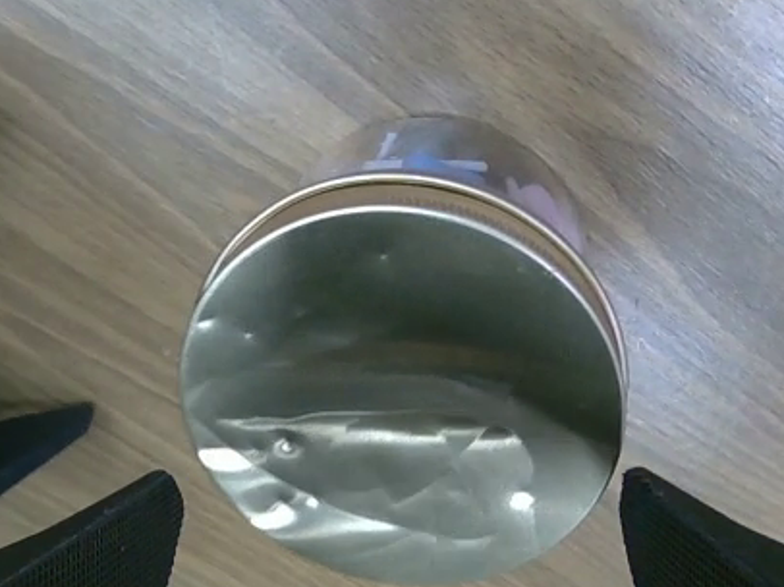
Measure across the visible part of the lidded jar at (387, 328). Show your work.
Actual size ≈ 8.2 cm
Edge pixels: (277, 202), (566, 534)
Apparent size = √((566 - 277)² + (534 - 202)²) = 440 px
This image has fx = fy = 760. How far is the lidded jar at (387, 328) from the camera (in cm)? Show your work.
Distance from the camera = focal length × actual size / apparent size = 760 × 8.2 / 440 = 14.2 cm
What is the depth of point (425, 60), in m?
0.170
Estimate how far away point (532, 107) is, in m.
0.172
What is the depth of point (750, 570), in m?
0.091
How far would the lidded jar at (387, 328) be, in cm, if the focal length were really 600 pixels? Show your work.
Distance from the camera = focal length × actual size / apparent size = 600 × 8.2 / 440 = 11.2 cm
